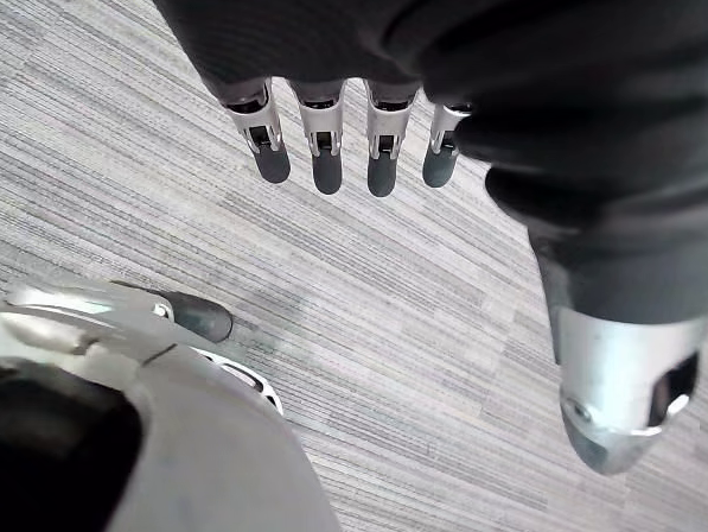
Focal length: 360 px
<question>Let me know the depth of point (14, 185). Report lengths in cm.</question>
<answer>roughly 49.2 centimeters</answer>
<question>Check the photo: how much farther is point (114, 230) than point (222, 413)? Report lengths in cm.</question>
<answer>roughly 37.7 centimeters</answer>
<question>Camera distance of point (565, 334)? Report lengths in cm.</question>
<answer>roughly 7.7 centimeters</answer>
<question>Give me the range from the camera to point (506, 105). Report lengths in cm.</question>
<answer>roughly 6.0 centimeters</answer>
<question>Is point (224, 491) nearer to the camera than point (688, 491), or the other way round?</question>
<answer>point (224, 491)</answer>
